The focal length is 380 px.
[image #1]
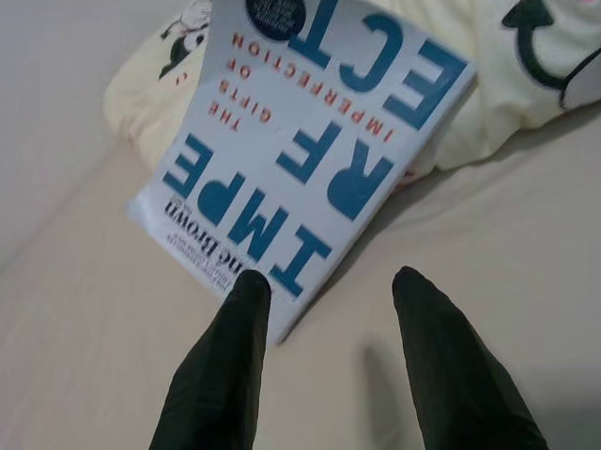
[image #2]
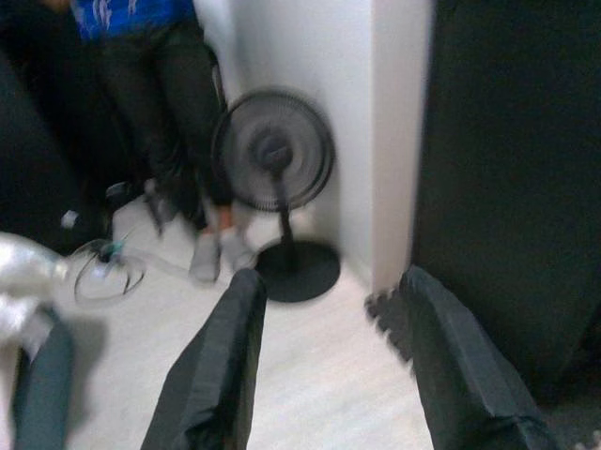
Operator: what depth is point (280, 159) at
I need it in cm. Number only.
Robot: 107
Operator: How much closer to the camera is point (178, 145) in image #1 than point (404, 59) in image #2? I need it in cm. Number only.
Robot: 52
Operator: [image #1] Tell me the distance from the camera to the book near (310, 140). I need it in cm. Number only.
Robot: 23
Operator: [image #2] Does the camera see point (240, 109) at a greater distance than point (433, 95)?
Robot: Yes.
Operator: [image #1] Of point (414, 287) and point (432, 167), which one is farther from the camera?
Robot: point (432, 167)
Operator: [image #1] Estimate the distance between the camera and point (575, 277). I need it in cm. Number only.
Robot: 16
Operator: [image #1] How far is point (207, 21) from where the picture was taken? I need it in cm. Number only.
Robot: 65
